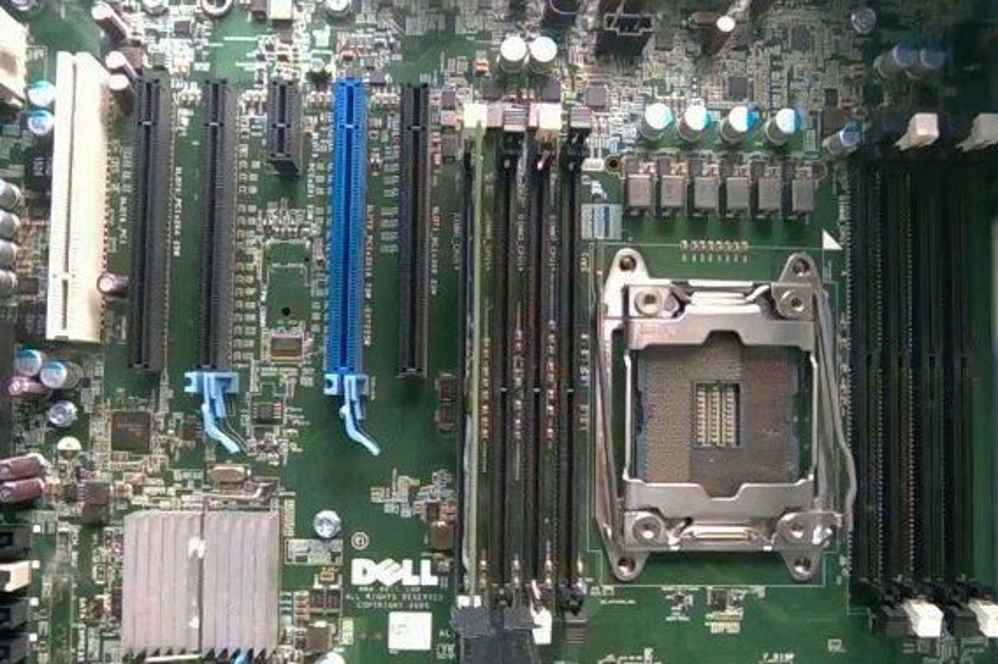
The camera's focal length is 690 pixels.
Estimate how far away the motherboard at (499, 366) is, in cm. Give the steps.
Real size ≈ 30.3 cm
Endpoints: (17, 368), (985, 364)
Apparent size = √((985 − 17)² + (368 − 364)²) = 968 px
Distance from the camera = focal length × real size / apparent size = 690 × 30.3 / 968 = 21.6 cm
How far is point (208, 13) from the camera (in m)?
0.219
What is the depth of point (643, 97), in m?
0.222
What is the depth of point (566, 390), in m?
0.215
